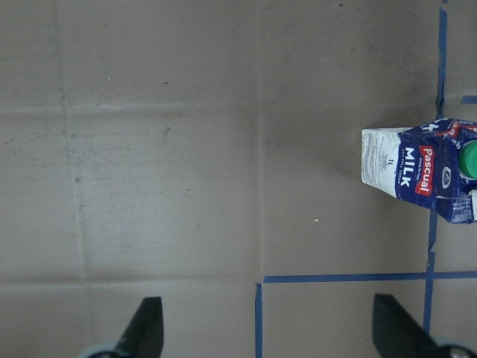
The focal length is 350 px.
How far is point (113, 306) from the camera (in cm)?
48.9
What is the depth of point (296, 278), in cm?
48.0
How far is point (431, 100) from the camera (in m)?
0.440
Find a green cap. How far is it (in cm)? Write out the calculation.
Position in the image: (466, 158)
Edge pixels: (467, 143), (467, 177)
Size in pixels = 177 − 143 = 34 px
Actual size ≈ 2.6 cm
Depth = focal length × actual size ÷ size in pixels = 350 × 2.6 ÷ 34 = 26.8 cm
